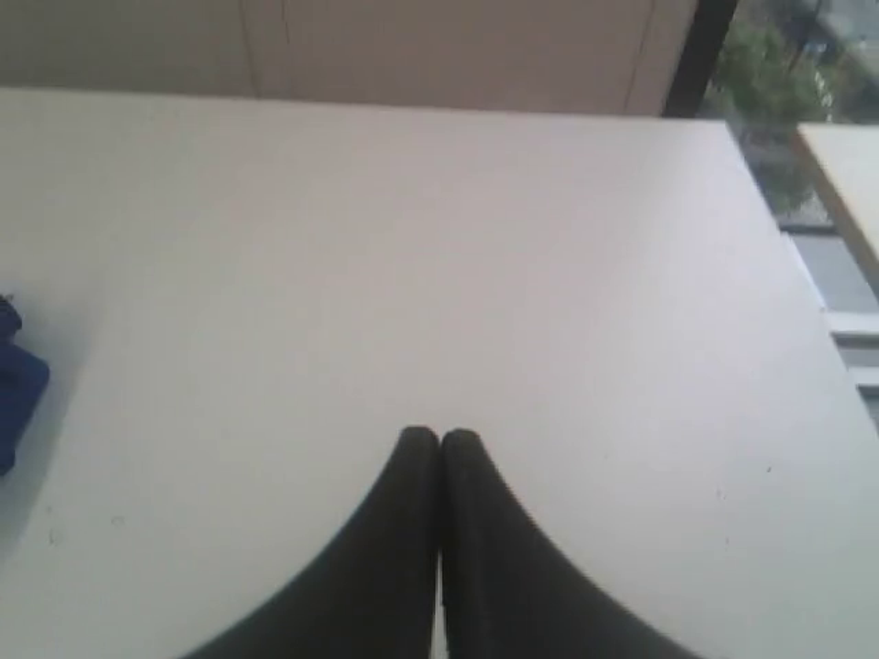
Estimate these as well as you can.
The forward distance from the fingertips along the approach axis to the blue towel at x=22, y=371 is 26.4 cm.
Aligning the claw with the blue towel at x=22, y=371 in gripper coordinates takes 24.1 cm left and 11.0 cm down.
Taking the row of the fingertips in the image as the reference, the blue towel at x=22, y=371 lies above it.
